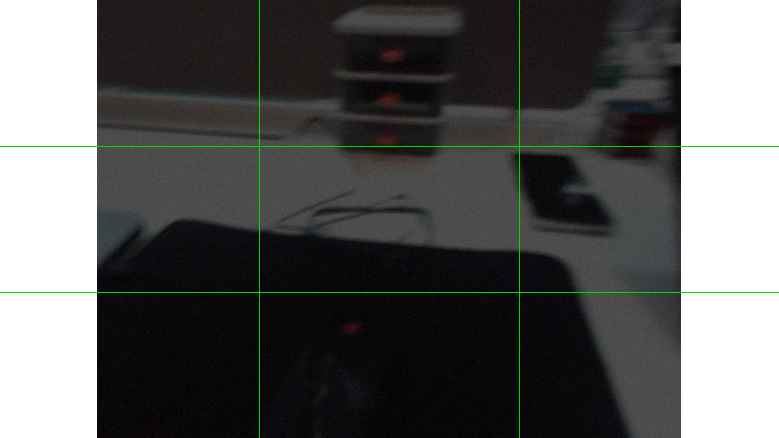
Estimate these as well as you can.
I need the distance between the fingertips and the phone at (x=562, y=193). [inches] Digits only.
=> 17.0
